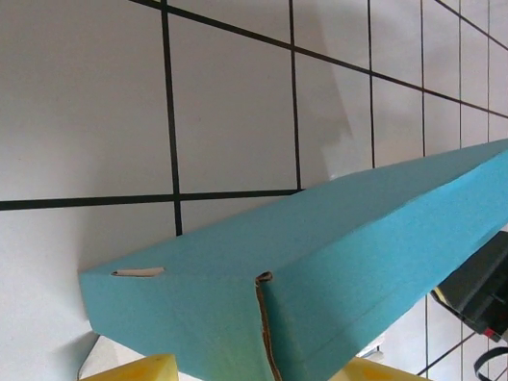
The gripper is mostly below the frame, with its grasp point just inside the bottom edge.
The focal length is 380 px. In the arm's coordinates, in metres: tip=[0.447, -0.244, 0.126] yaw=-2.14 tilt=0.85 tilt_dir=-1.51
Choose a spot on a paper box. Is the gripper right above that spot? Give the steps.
Paper box: at (264, 300)
Spot straight below the gripper: (206, 353)
Gap right in the picture ≈ -0.011 m, after correcting for the viewing angle (in raw pixels, the point is right of the landing spot)
Gap up in the picture ≈ 0.020 m
Picture right, in the arm's axes = (cos(yaw), sin(yaw)) = (cos(-2.14), sin(-2.14)) = (-0.539, -0.842)
Picture up, in the arm's axes = (-sin(yaw), cos(yaw)) = (0.842, -0.539)
Move = gap right × picture right + gap up × picture up = -0.011 × (-0.539, -0.842) + 0.020 × (0.842, -0.539) = (0.023, -0.002) m
Target = tip + move = (0.447, -0.244) + (0.023, -0.002) = (0.470, -0.246) m
Length of the move = √(0.023² + (-0.002)²) = 0.023 m
Lined up (within 0.02 m)? 0.023 ≥ 0.02, so no
